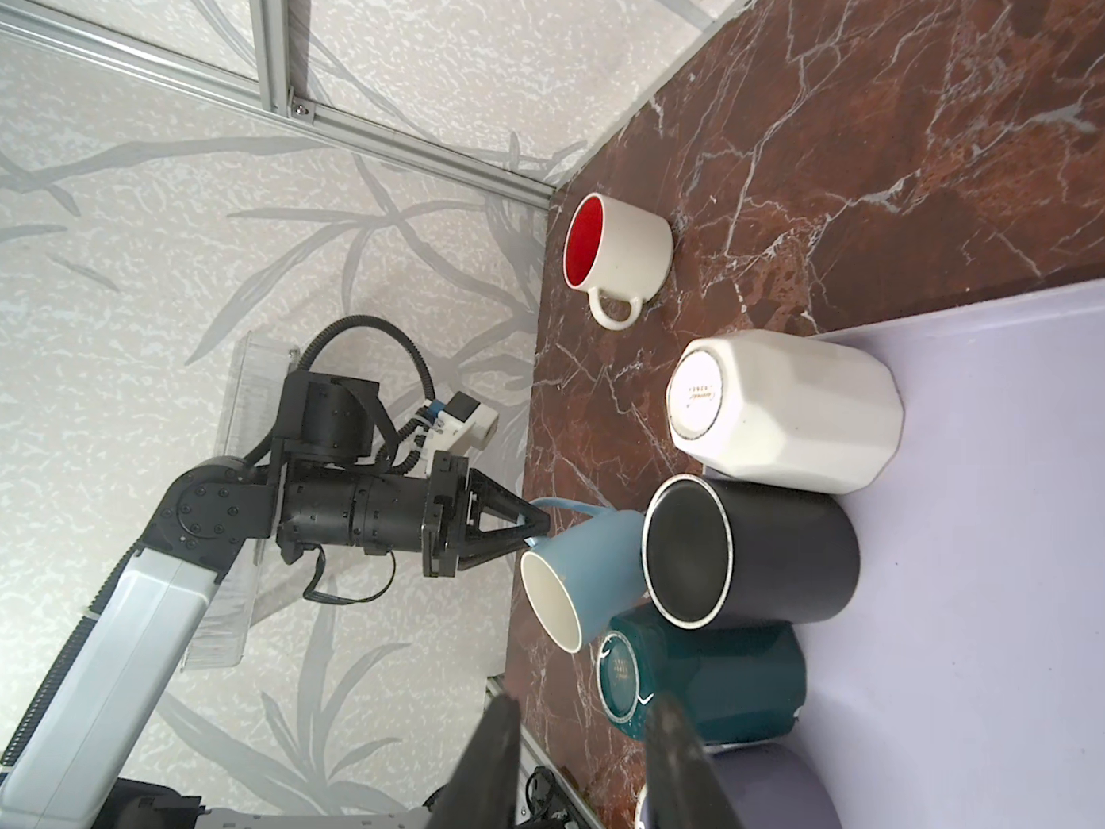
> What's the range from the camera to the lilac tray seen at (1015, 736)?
The estimated depth of the lilac tray seen at (1015, 736) from the camera is 9.2 in.
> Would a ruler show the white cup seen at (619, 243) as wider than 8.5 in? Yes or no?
no
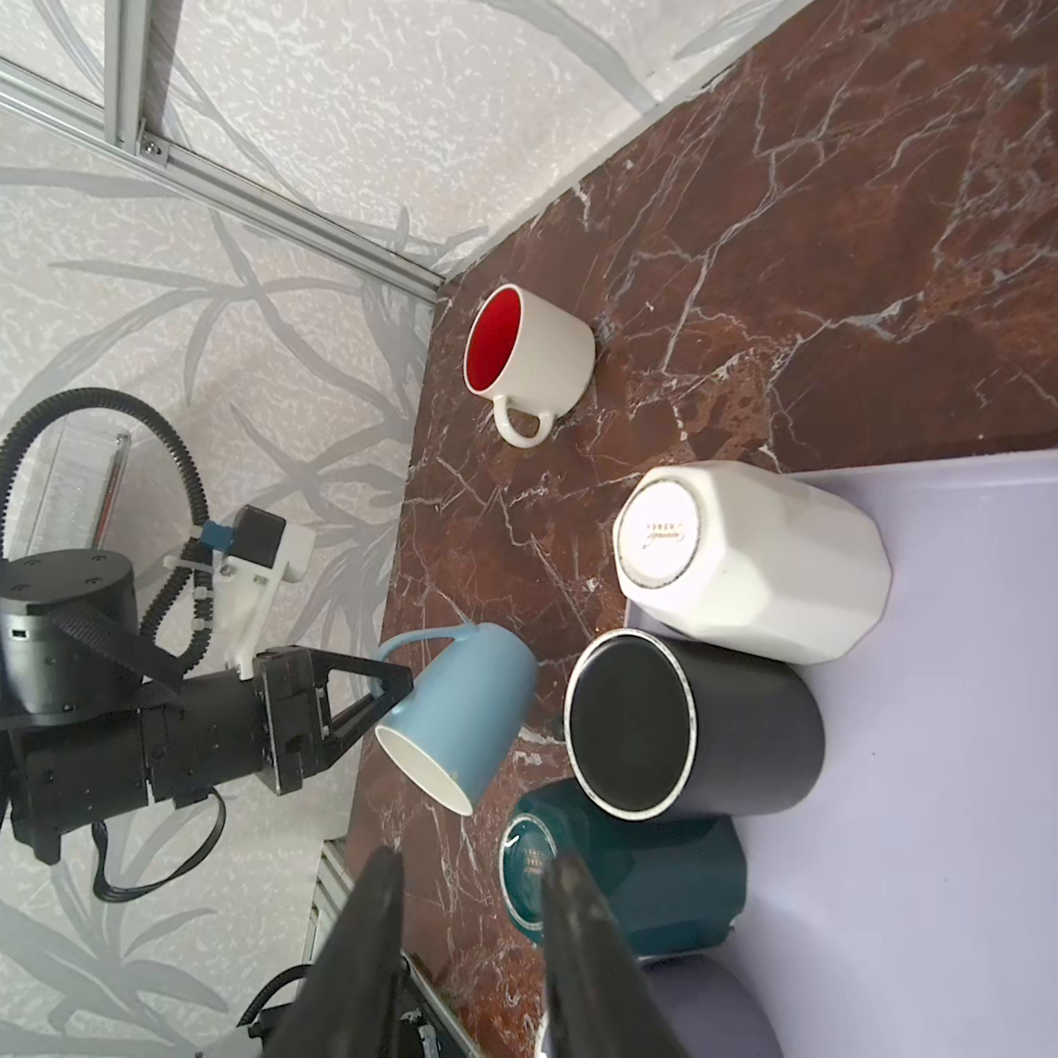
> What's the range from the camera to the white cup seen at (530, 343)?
The estimated depth of the white cup seen at (530, 343) from the camera is 18.0 in.
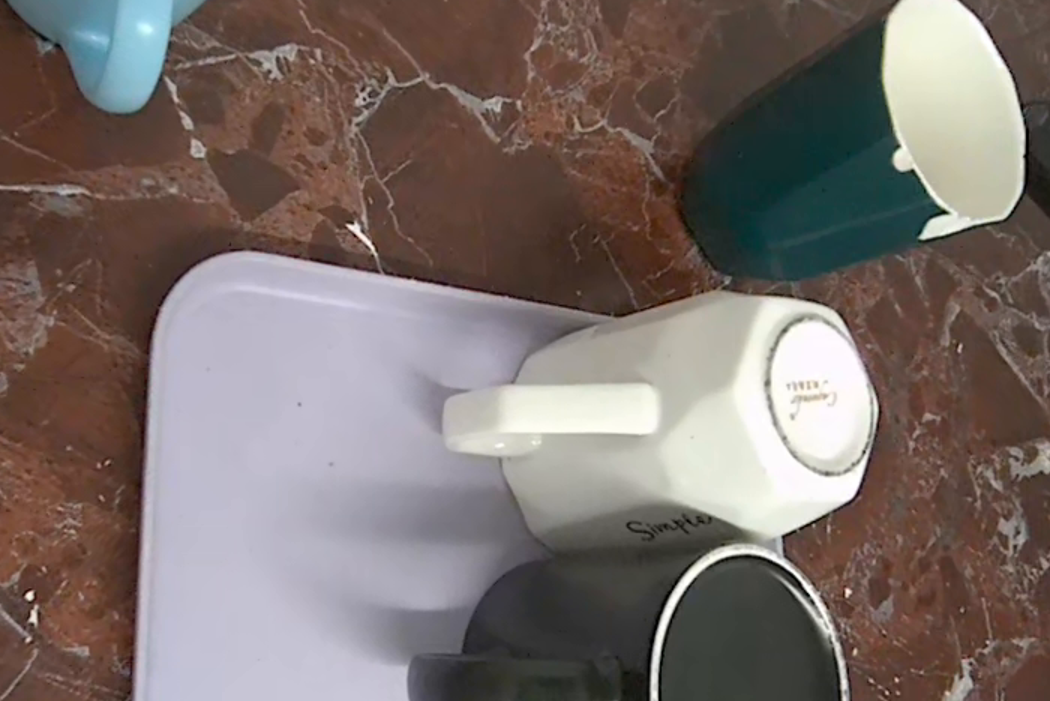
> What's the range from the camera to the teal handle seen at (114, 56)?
The estimated depth of the teal handle seen at (114, 56) from the camera is 9.6 in.
